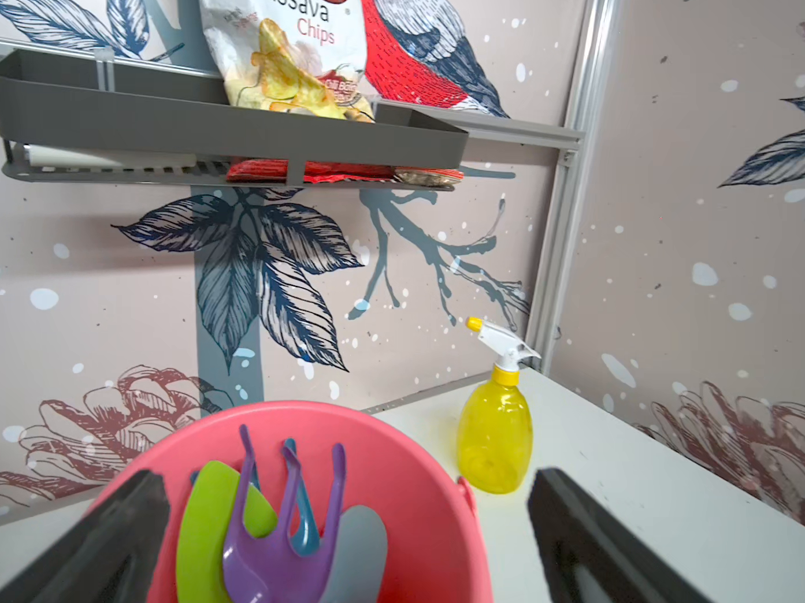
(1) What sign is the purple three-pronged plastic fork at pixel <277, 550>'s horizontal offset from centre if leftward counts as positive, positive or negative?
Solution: positive
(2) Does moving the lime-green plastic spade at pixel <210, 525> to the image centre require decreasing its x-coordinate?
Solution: no
